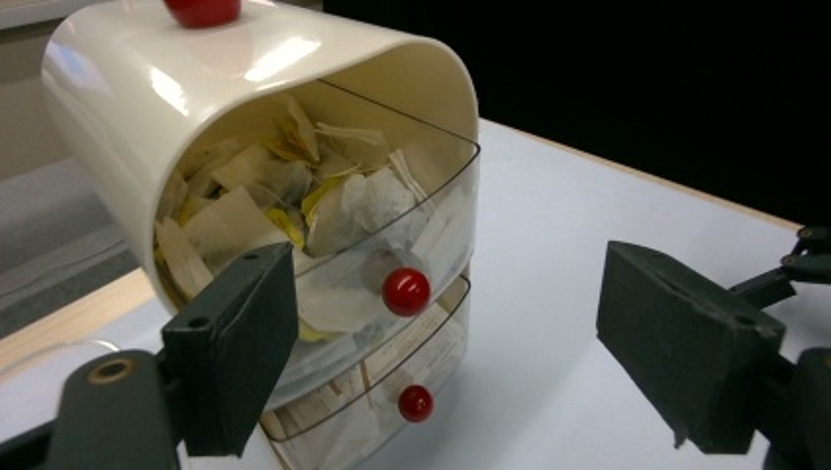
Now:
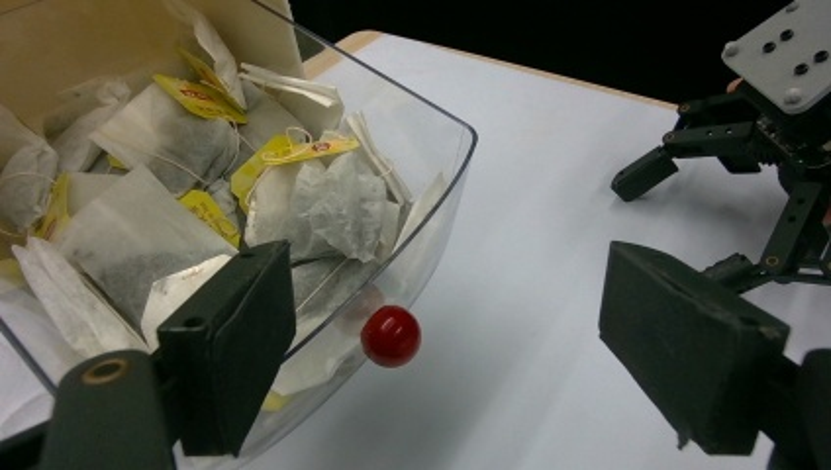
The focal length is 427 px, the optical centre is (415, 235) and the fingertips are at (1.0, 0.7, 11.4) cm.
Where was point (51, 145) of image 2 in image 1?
[186, 182]
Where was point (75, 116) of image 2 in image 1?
[203, 165]
